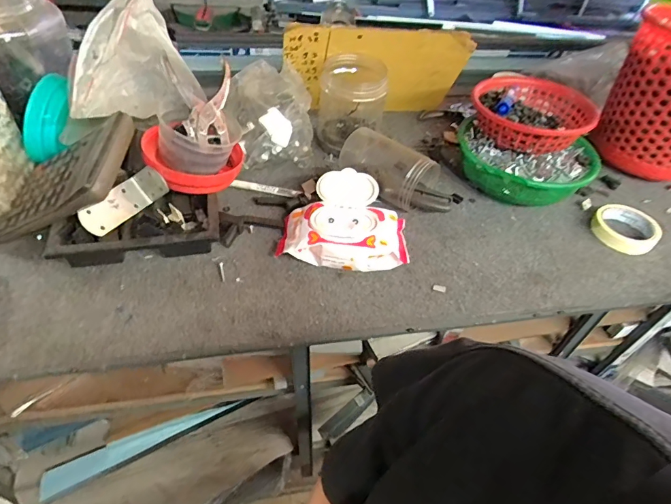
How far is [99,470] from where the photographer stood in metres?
0.814

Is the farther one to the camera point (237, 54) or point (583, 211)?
point (237, 54)

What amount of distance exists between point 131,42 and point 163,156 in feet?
0.527

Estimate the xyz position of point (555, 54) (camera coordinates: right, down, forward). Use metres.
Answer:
(0.572, -0.512, 1.088)

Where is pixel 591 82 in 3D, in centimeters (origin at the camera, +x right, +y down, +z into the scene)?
(60.5, -39.9, 98.9)

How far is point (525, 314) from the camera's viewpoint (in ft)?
1.837

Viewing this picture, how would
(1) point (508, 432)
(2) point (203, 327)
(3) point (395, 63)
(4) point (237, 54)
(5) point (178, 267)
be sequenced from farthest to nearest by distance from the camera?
1. (4) point (237, 54)
2. (3) point (395, 63)
3. (5) point (178, 267)
4. (2) point (203, 327)
5. (1) point (508, 432)

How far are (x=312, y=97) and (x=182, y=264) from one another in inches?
17.39

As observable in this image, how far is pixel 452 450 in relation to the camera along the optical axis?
0.233m

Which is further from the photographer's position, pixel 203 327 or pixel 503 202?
pixel 503 202

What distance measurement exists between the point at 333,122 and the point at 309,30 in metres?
0.151

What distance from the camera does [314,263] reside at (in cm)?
58.5

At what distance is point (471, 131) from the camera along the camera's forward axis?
738mm

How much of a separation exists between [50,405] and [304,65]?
27.47 inches

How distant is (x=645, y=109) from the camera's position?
0.696 metres

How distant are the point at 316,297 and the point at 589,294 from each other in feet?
1.247

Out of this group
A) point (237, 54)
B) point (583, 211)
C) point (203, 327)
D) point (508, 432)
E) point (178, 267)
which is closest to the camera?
point (508, 432)

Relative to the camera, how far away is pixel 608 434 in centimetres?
18.9

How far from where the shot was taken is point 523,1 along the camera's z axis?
2088 millimetres

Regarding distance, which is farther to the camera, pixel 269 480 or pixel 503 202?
pixel 269 480

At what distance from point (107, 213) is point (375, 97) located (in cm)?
45.6

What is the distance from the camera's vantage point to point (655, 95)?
680 mm

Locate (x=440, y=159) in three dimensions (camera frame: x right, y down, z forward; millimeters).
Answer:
(194, -170, 773)
